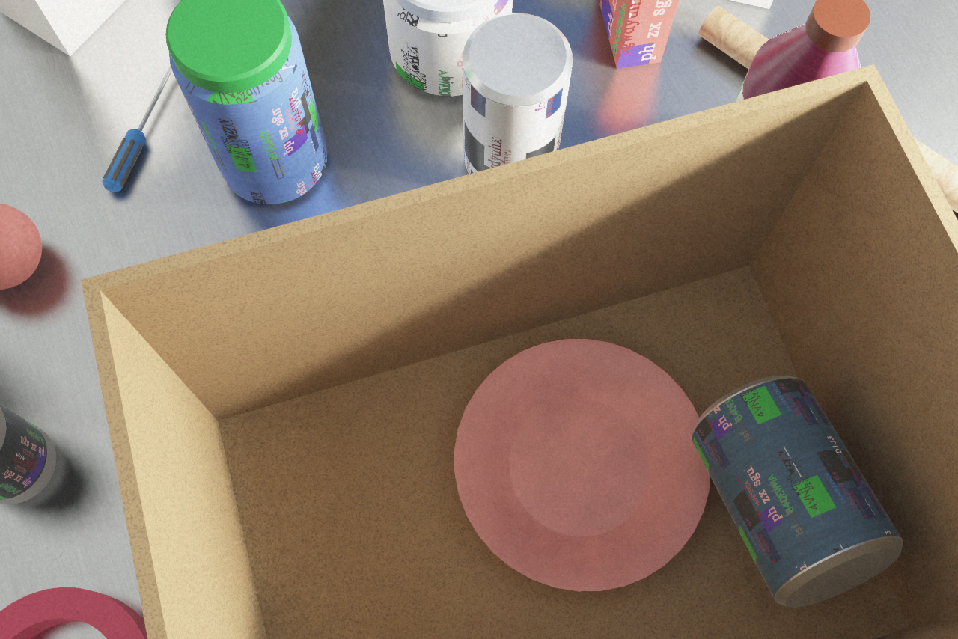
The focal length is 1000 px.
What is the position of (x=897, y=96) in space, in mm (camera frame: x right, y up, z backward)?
(305, 163, -733)

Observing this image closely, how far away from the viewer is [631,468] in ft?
2.054

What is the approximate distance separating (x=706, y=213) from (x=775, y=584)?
8.09 inches

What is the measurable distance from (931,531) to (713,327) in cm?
18.7

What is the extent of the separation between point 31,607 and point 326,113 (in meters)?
0.376

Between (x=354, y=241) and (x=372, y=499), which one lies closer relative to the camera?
(x=354, y=241)

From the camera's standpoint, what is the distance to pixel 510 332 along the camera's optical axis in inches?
25.82

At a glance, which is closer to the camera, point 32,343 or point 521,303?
point 521,303

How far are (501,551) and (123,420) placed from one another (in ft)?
0.838

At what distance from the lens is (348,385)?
64.8cm

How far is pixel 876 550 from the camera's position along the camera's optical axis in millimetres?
510

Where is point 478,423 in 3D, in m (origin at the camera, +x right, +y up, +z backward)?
(0.000, -0.065, -0.622)

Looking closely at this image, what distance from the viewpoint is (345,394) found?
2.119 feet

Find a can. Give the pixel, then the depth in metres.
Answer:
(794,491), 0.527 metres

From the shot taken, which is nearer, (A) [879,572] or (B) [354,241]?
(B) [354,241]

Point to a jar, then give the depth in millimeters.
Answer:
(249,95), 575 millimeters

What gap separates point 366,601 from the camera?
0.600 meters

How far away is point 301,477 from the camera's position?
2.056ft

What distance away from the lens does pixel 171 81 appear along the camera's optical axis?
0.733 meters
